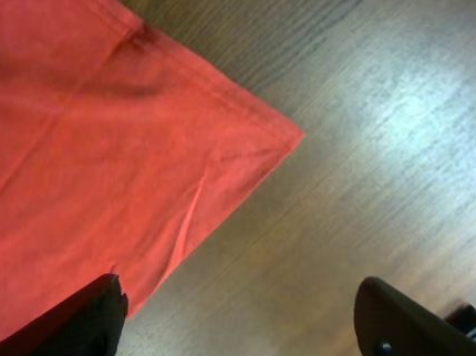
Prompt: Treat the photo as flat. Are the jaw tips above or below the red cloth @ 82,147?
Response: below

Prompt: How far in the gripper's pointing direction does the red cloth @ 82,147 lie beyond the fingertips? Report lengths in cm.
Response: 13.5 centimeters

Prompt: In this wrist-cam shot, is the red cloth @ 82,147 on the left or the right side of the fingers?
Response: left

